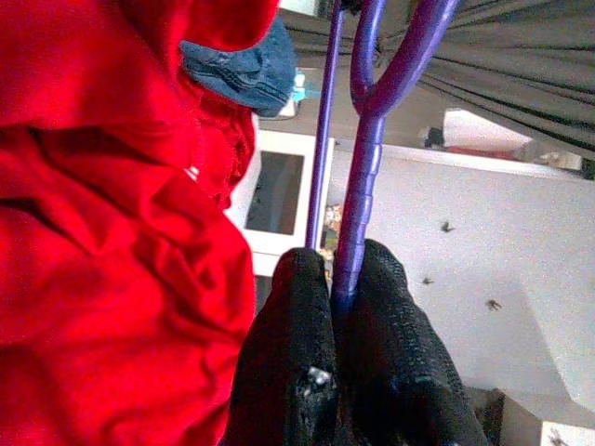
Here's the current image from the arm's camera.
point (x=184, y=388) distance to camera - 15cm.
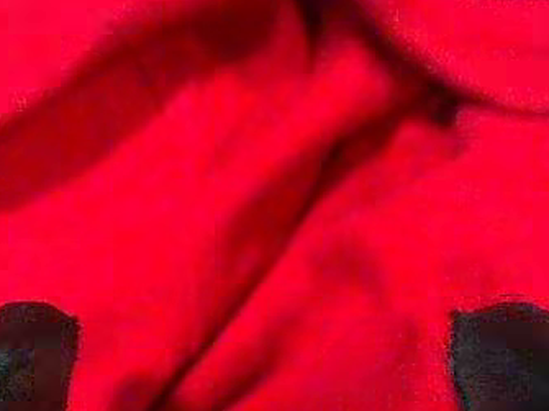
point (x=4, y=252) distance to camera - 13cm.
